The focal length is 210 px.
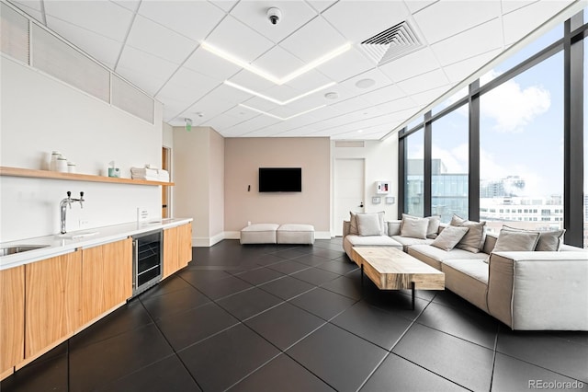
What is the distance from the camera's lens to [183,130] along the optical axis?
16.6ft

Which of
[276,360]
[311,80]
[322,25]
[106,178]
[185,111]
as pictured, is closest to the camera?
[276,360]

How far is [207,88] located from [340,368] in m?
3.85

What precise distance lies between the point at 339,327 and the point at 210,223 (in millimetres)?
4070

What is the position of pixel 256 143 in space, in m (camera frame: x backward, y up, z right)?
(-6.11, 1.57, -1.10)

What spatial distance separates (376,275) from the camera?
2350 millimetres

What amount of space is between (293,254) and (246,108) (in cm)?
314

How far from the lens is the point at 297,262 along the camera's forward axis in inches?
153

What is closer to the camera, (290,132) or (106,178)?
(106,178)

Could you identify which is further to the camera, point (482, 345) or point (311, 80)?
point (311, 80)

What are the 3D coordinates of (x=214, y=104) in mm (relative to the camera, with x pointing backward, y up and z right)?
(-3822, 1698, -1476)

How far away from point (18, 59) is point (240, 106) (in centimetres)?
257

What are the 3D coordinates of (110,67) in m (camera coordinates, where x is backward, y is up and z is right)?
(-2.71, 1.69, -2.41)

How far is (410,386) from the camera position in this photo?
1321 mm

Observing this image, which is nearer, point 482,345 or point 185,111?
point 482,345

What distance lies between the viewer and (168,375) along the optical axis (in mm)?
1421

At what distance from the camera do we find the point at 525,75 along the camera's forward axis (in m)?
2.83

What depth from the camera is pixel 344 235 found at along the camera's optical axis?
468 centimetres

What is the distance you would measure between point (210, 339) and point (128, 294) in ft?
4.31

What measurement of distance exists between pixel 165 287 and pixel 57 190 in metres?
1.64

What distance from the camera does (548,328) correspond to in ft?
5.90

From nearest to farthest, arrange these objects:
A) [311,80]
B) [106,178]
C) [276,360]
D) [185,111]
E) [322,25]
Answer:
1. [276,360]
2. [322,25]
3. [106,178]
4. [311,80]
5. [185,111]

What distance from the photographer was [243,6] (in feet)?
6.09
